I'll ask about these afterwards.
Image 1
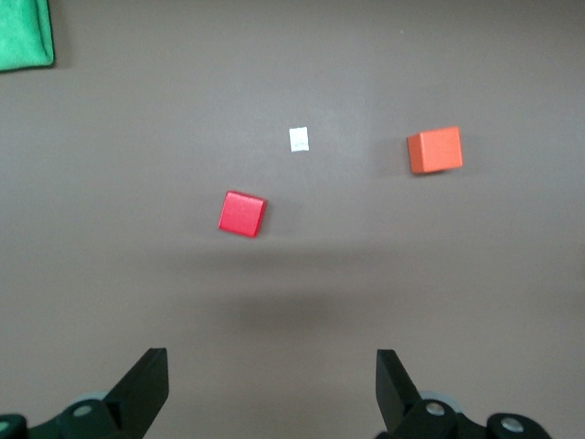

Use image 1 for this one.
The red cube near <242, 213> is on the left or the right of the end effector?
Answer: Left.
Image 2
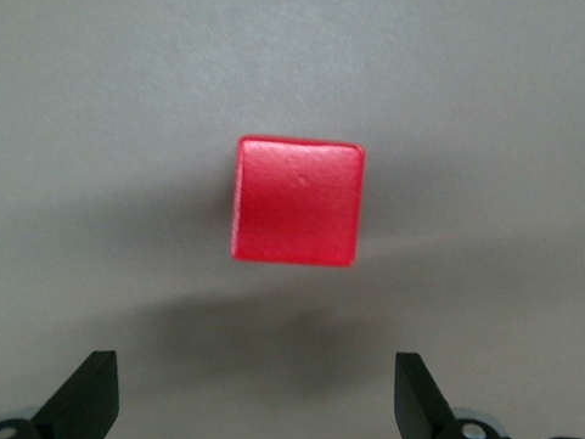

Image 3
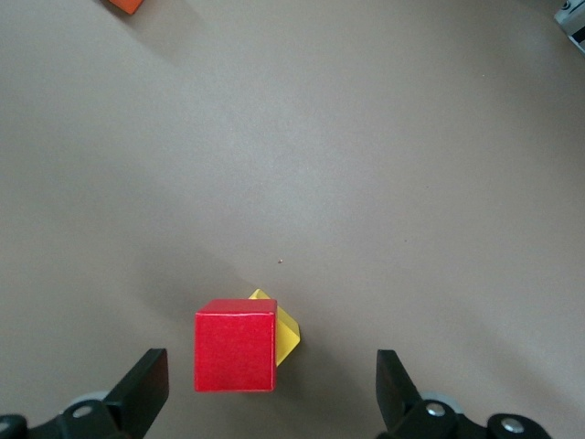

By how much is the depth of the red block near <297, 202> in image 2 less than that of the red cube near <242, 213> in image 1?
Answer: 0.261 metres.
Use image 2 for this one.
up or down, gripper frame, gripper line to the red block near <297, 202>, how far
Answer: Up 0.054 metres.
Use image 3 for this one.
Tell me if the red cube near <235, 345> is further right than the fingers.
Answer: Nope.
